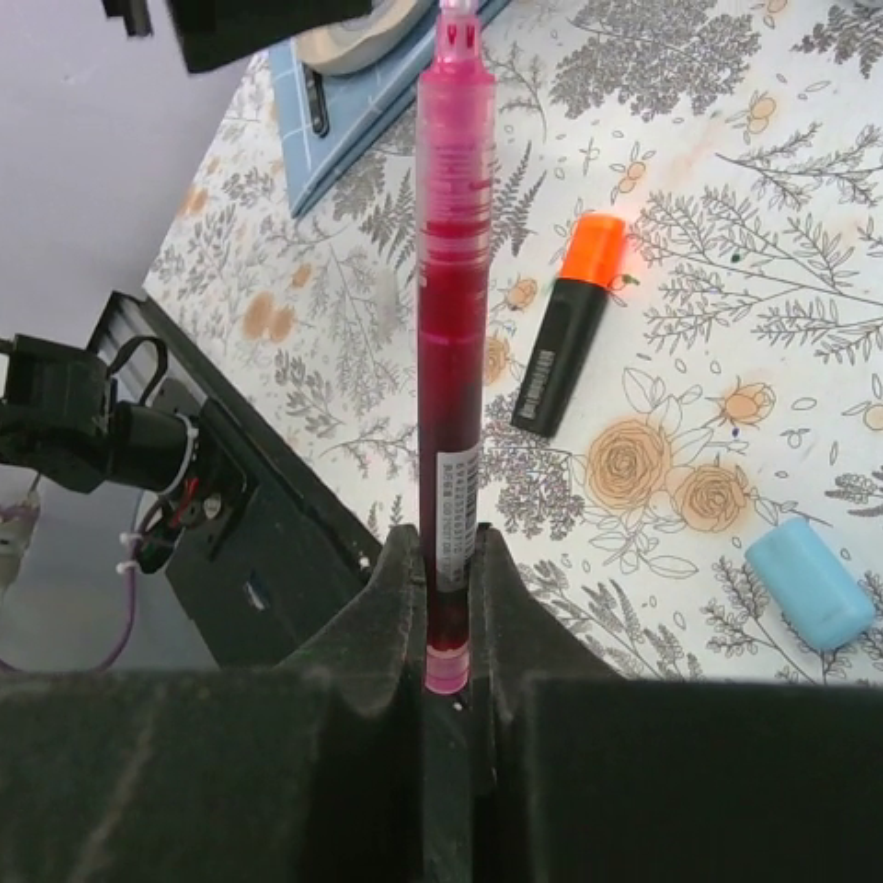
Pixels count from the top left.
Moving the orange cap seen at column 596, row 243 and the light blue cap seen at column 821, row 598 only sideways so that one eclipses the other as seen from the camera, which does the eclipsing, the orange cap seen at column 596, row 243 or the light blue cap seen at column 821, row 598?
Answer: The light blue cap.
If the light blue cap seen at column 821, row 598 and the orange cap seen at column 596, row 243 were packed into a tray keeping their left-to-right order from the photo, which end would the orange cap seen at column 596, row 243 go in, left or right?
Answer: Left.
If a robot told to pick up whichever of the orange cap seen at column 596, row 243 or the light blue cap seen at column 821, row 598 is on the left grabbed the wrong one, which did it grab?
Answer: The light blue cap.
